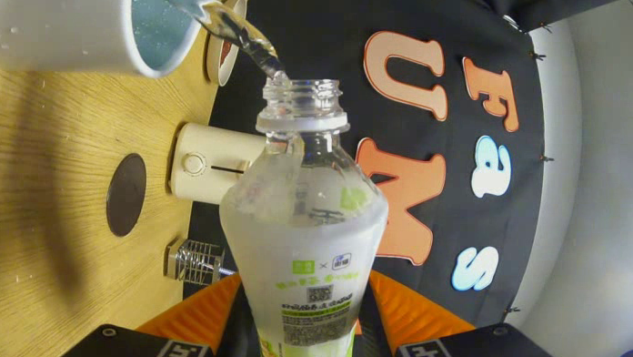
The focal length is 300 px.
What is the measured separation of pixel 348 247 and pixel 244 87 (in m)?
0.64

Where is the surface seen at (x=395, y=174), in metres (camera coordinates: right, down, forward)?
(0.197, -0.009, 0.731)

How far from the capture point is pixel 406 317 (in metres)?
0.10

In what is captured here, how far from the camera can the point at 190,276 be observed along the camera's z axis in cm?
44.0

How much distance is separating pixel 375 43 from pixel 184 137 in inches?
24.40

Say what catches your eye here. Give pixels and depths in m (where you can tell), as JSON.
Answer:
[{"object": "clear plastic bottle", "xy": [305, 236]}, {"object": "dark round coaster", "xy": [126, 194], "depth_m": 0.256}]

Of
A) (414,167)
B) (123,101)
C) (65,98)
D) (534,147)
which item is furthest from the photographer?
(534,147)

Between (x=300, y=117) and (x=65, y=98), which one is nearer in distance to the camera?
(x=300, y=117)

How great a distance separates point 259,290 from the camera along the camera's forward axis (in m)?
0.10

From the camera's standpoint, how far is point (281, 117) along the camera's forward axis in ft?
0.29

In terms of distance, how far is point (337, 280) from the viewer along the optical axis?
9.4 centimetres

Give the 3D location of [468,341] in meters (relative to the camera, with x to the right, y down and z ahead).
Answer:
(0.047, 0.060, 0.071)

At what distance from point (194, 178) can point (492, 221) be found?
926 mm

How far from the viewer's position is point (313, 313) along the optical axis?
3.93 inches

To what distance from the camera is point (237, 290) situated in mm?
122

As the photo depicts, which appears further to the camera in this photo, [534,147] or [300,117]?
[534,147]

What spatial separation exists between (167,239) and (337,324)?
0.42 metres

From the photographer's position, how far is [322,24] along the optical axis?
695 mm
